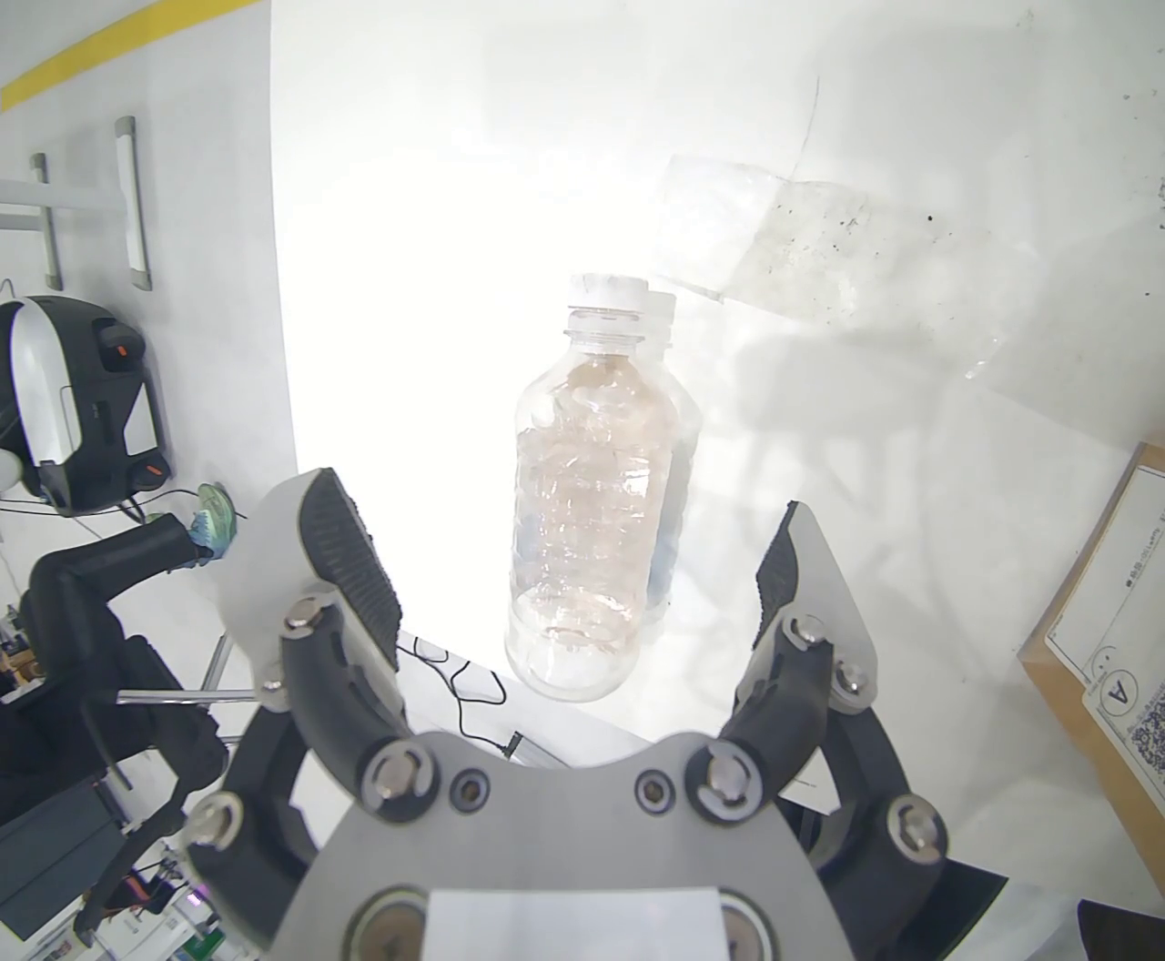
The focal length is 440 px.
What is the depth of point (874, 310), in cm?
15.7
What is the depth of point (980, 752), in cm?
18.9
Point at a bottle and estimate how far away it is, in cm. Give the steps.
Location: (596, 425)
Endpoints: (561, 699), (614, 276)
Apparent span = √((614 - 561)² + (699 - 276)²) = 426 px
Real span ≈ 17.3 cm
Distance = focal length × real span / apparent span = 440 × 17.3 / 426 = 17.9 cm
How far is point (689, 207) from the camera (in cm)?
17.0
